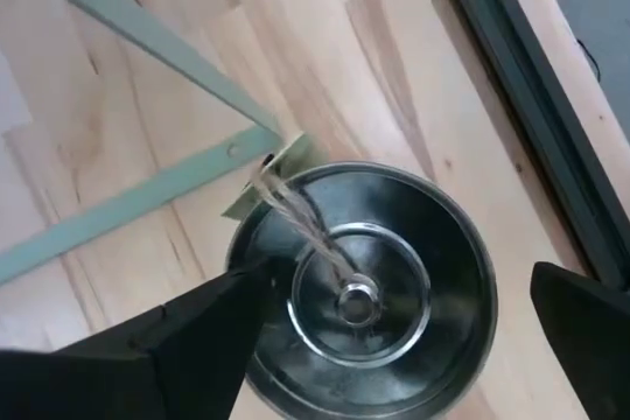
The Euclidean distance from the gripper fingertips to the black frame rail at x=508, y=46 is 123 mm.
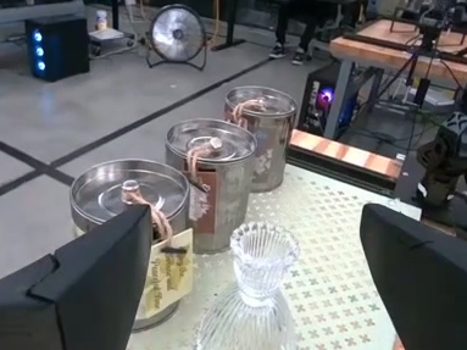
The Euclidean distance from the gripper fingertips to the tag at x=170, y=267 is 133 mm.
